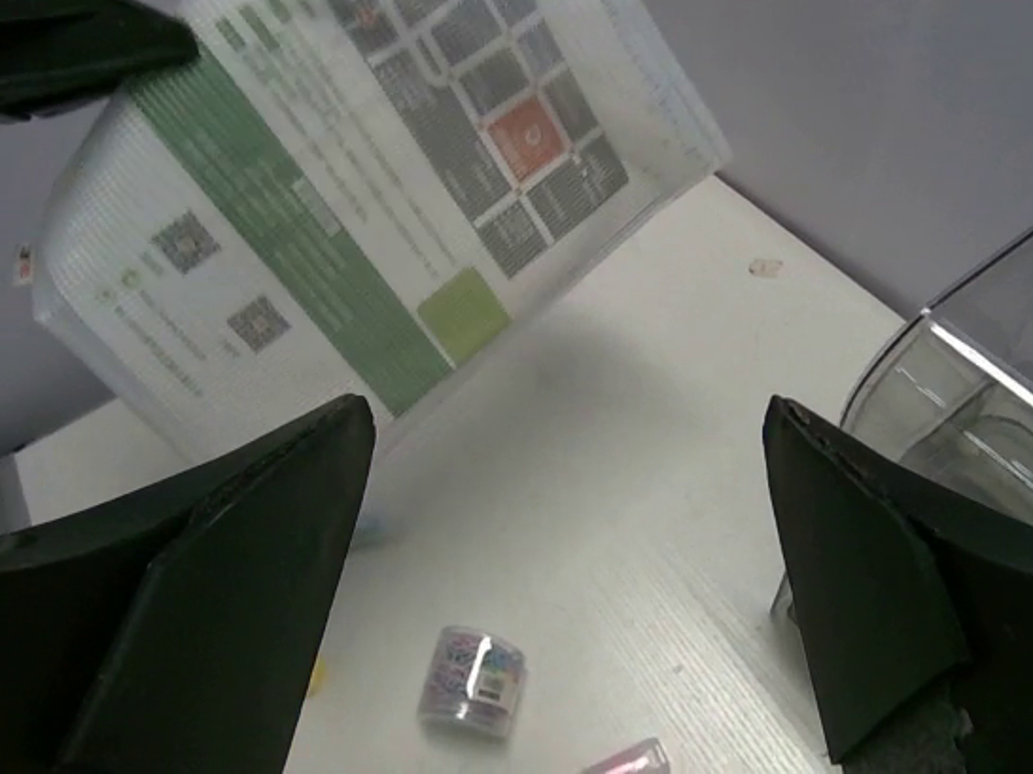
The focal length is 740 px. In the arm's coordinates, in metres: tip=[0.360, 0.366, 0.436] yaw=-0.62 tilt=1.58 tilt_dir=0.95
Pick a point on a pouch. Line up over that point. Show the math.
Pouch: pixel (392, 150)
Going straight down, the gripper lands at: (639, 772)
Offset right in the picture ≈ -0.098 m
Offset up in the picture ≈ 0.201 m
Picture right, in the arm's axes = (cos(yaw), sin(yaw)) = (cos(-0.62), sin(-0.62)) = (0.814, -0.581)
Picture up, in the arm's axes = (-sin(yaw), cos(yaw)) = (0.581, 0.814)
Move = offset right × picture right + offset up × picture up = -0.098 × (0.814, -0.581) + 0.201 × (0.581, 0.814) = (0.037, 0.221) m
Goal = tip + move = (0.360, 0.366) + (0.037, 0.221) = (0.397, 0.587) m
Length of the move = √(0.037² + 0.221²) = 0.224 m
Lined up already (within 0.02 m)? 0.224 ≥ 0.02, so no
